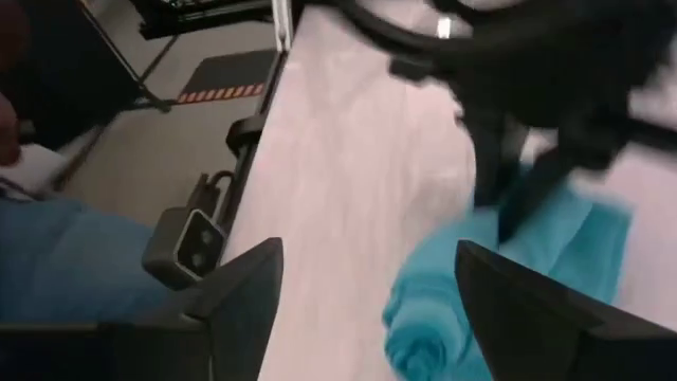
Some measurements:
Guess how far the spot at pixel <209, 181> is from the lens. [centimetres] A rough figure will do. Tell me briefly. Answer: Roughly 29 centimeters from the viewpoint.
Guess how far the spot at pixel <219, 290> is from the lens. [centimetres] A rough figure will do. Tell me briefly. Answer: Roughly 7 centimeters from the viewpoint.
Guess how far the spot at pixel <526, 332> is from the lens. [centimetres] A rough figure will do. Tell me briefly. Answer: Roughly 7 centimeters from the viewpoint.
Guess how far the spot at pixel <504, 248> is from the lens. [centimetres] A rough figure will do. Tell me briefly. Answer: Roughly 21 centimeters from the viewpoint.
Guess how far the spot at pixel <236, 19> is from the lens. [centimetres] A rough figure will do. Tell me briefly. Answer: Roughly 55 centimeters from the viewpoint.
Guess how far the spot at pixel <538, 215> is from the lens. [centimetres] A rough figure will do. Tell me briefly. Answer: Roughly 21 centimeters from the viewpoint.
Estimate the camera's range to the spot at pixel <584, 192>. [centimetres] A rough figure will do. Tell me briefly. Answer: 23 centimeters or so.
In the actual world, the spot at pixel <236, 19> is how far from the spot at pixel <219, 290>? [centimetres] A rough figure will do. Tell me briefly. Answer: approx 58 centimeters
